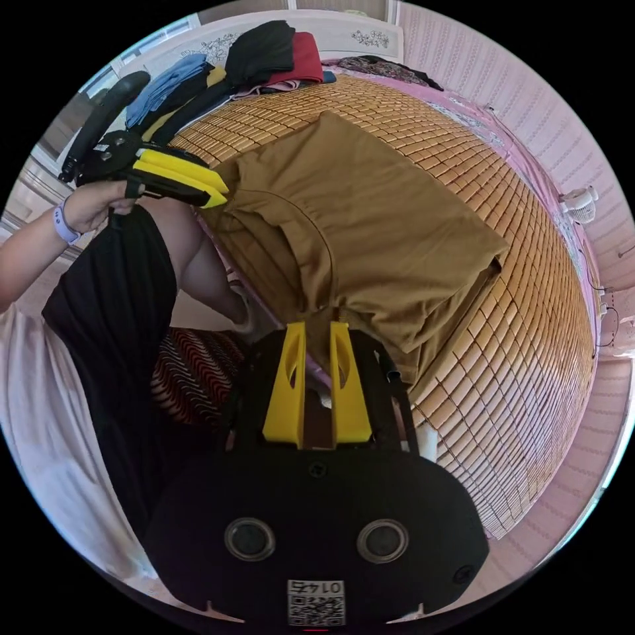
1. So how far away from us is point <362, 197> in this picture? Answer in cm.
20.1
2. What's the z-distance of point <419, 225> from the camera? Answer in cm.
19.7
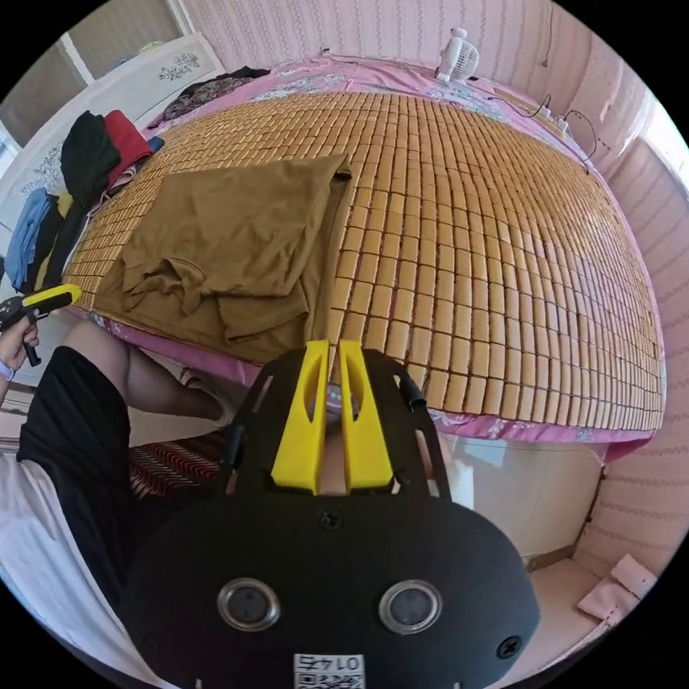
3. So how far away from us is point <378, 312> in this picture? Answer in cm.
23.1
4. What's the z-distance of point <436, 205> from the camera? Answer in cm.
26.8
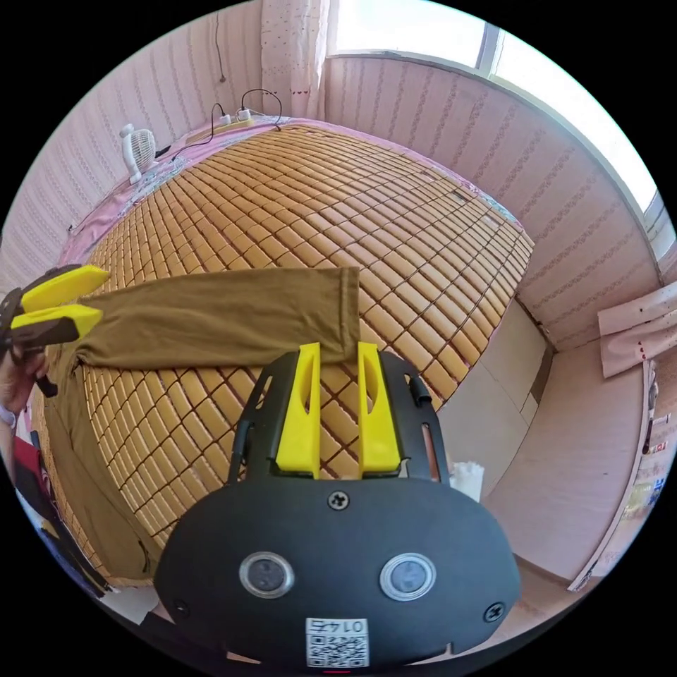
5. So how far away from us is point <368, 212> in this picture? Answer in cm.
23.8
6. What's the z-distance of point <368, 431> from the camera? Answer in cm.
6.8
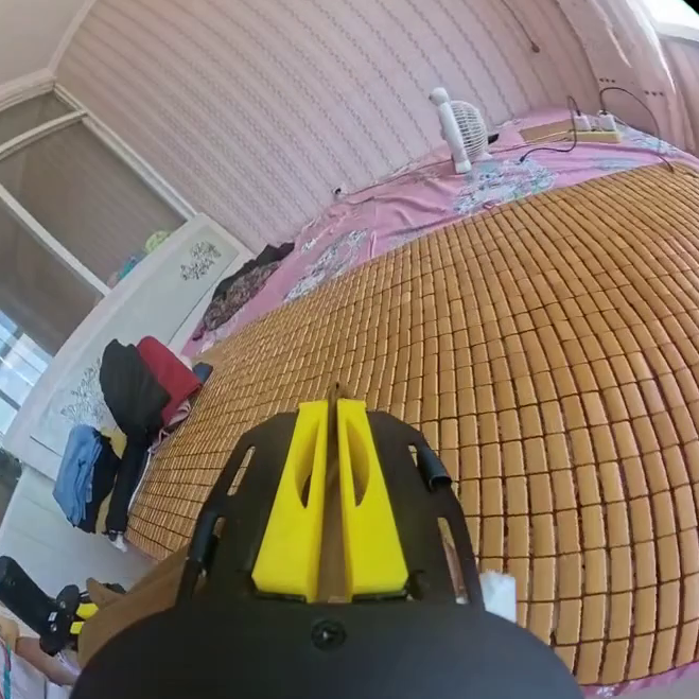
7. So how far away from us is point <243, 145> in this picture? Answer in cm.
154.1
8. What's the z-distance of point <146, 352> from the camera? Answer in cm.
87.5
